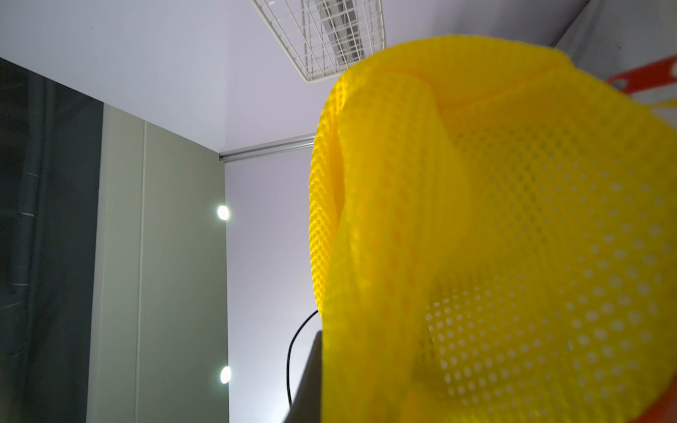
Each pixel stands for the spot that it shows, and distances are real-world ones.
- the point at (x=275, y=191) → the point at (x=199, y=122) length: 29.0 centimeters
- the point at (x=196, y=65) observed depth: 45.8 centimeters
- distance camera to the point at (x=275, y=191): 81.4 centimeters
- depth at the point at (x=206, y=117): 63.3 centimeters
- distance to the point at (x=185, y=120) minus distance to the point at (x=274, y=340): -13.2 centimeters
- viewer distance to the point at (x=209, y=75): 48.5 centimeters
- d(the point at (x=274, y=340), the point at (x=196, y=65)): 73.3 centimeters
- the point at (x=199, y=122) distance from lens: 65.6 centimeters
